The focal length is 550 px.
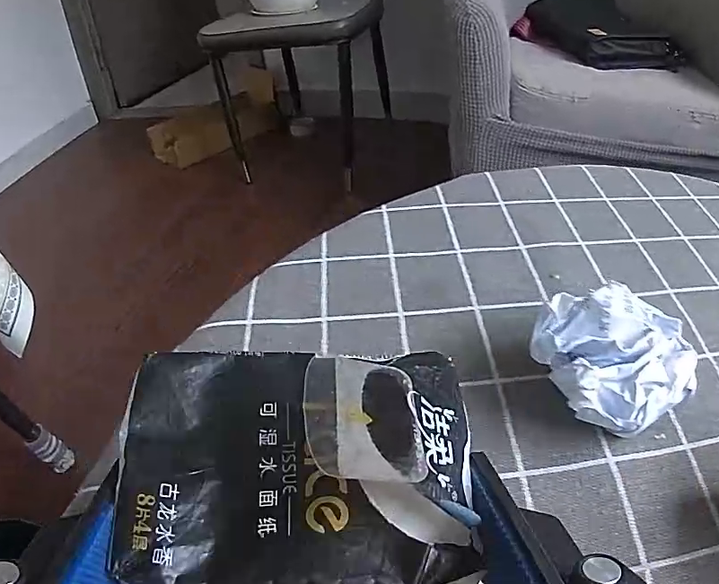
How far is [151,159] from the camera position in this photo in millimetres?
1696

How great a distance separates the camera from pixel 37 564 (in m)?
0.070

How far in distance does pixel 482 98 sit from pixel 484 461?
0.904 meters

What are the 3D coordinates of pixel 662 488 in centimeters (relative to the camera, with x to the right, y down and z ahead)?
(10.4, 6.4, 15.8)

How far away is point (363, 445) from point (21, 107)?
2.212 metres

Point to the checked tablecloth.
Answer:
[578, 521]

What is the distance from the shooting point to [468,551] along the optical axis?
9.3cm

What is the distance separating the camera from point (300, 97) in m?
1.755

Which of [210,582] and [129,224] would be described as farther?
[129,224]

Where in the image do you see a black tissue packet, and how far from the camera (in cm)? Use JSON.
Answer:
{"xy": [291, 474], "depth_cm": 10.0}

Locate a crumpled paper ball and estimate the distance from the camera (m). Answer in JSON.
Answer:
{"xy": [614, 366], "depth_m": 0.163}

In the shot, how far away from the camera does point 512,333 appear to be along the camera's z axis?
0.723 ft

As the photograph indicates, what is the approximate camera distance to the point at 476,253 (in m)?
0.263

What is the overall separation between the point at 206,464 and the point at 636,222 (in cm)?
26.4

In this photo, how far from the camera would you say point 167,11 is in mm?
2264

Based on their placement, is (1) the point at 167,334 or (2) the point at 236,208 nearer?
(1) the point at 167,334

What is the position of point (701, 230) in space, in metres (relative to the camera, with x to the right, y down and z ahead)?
(0.193, -0.036, 0.266)

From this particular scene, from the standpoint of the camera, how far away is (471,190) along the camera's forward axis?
1.008 ft

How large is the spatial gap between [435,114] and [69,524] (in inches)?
65.92

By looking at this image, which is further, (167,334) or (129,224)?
(129,224)
